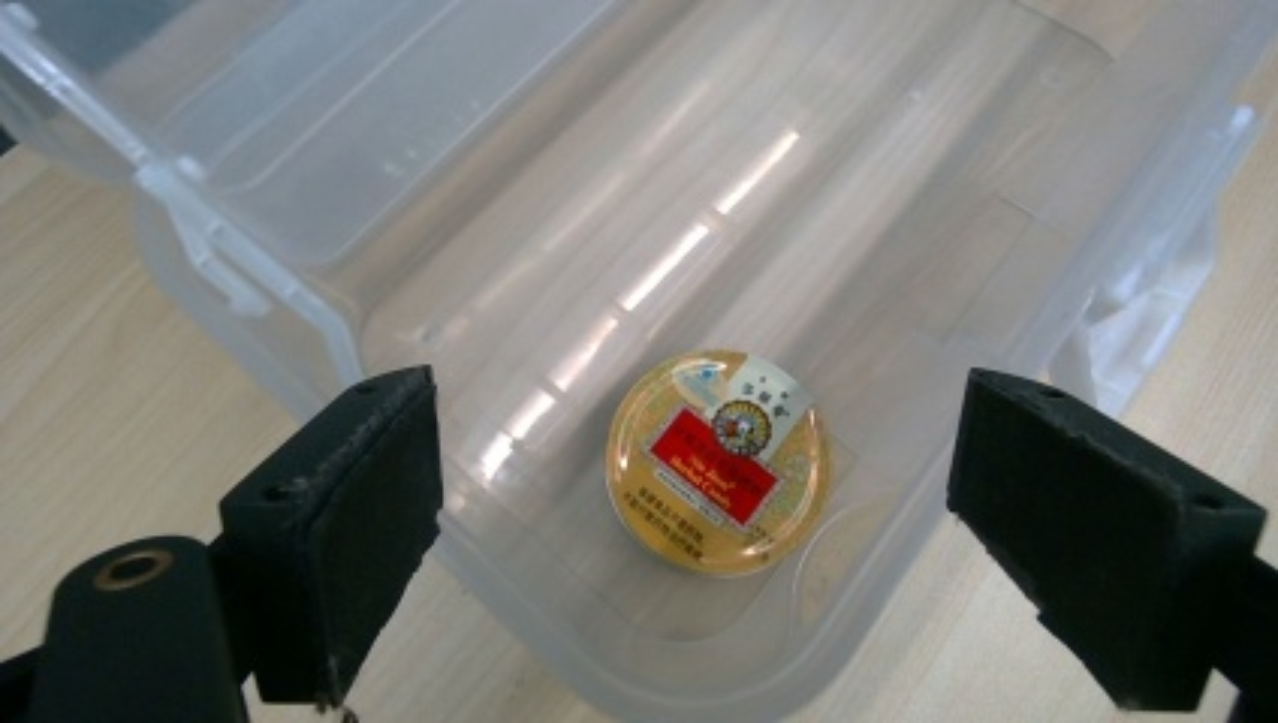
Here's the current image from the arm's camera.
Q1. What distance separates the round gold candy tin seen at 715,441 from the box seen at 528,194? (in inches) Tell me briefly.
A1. My estimate is 5.2 inches.

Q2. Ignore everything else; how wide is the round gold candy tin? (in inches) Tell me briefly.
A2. Somewhere near 2.7 inches.

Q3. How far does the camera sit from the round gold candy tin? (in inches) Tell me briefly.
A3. Roughly 8.0 inches.

